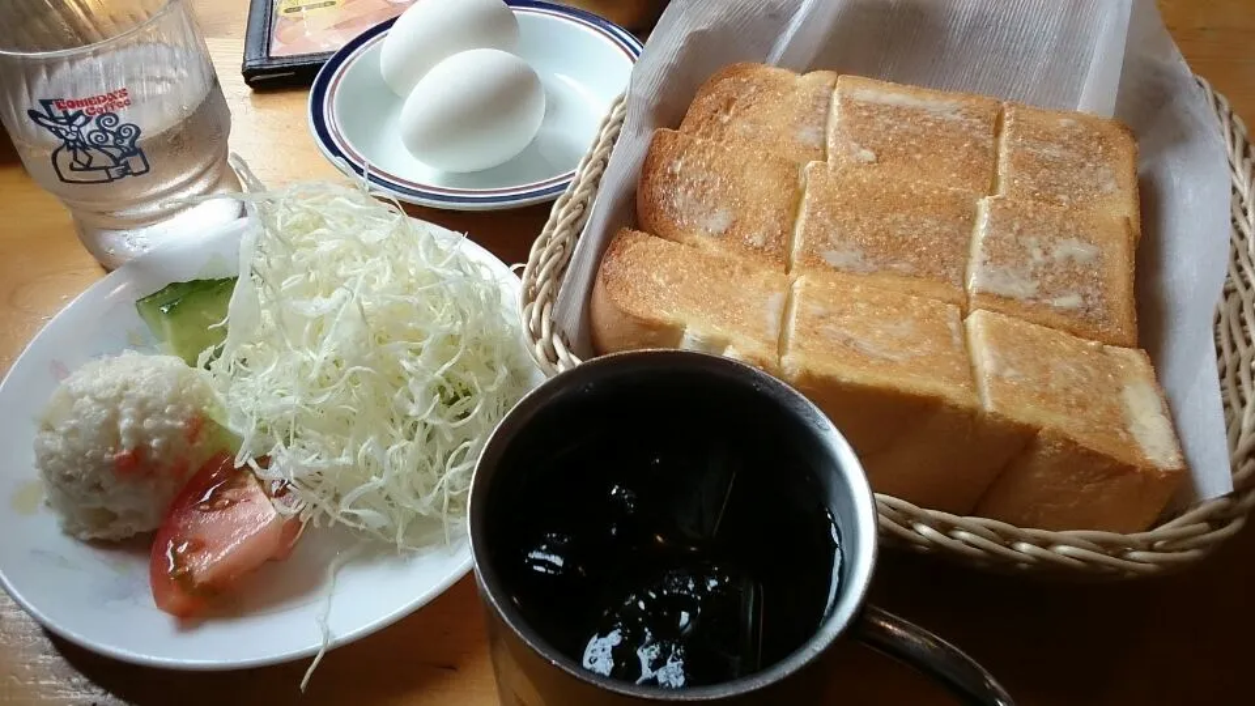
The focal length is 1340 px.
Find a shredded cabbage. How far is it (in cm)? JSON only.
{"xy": [364, 362], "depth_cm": 39.9}
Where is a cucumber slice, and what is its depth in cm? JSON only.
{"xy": [188, 315], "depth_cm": 41.5}
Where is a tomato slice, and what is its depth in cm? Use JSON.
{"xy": [216, 537], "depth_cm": 35.9}
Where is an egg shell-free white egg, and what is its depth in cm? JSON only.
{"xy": [473, 111], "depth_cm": 46.4}
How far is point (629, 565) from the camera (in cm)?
27.0
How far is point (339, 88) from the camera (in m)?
0.501
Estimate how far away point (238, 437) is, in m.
0.391
